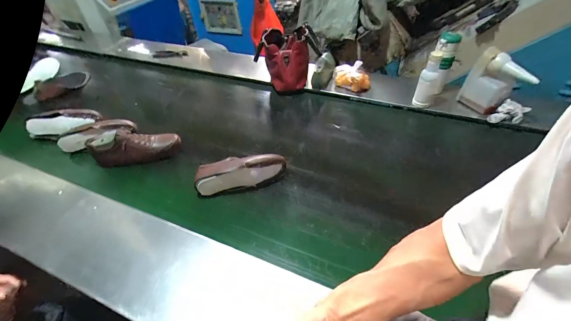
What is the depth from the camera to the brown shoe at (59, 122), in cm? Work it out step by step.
Opposite edges: (26, 130), (101, 115)
Physical size parallel to the image plane ≈ 29.7 cm
Size in pixels = √((101 - 26)² + (130 - 115)²) = 76 px
Focal length ≈ 280 px
Depth = focal length · physical size / size in pixels = 280 · 29.7 / 76 = 109.4 cm
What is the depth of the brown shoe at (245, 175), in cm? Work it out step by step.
Opposite edges: (194, 182), (286, 164)
Physical size parallel to the image plane ≈ 28.5 cm
Size in pixels = √((286 - 194)² + (182 - 164)²) = 94 px
Depth = focal length · physical size / size in pixels = 280 · 28.5 / 94 = 84.9 cm
